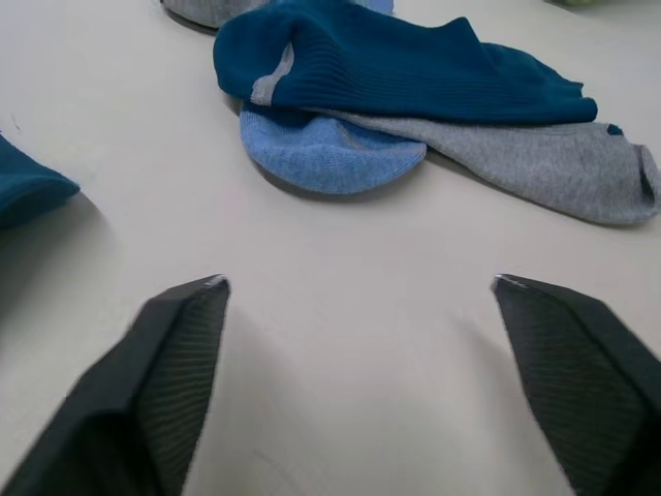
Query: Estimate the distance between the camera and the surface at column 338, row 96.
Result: approximately 6.9 inches
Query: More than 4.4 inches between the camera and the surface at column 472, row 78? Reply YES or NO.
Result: YES
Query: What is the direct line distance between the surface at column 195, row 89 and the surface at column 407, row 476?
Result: approximately 6.9 inches
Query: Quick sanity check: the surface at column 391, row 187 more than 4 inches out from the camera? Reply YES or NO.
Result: YES
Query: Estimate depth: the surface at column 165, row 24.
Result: approximately 8.5 inches
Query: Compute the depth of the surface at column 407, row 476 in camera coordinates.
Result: approximately 3.9 inches
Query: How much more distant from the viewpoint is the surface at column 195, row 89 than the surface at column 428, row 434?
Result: approximately 3.1 inches
